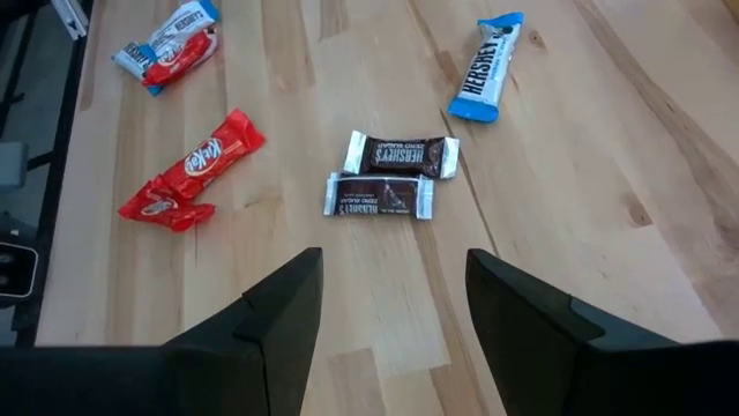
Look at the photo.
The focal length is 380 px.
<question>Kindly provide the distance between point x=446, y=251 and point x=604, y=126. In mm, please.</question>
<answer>129 mm</answer>
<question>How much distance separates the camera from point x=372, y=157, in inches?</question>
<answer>10.5 in</answer>
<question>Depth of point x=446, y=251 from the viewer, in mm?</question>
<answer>236 mm</answer>
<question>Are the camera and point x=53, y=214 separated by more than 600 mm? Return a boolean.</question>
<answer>False</answer>
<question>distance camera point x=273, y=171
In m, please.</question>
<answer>0.298 m</answer>
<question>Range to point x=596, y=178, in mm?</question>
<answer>227 mm</answer>
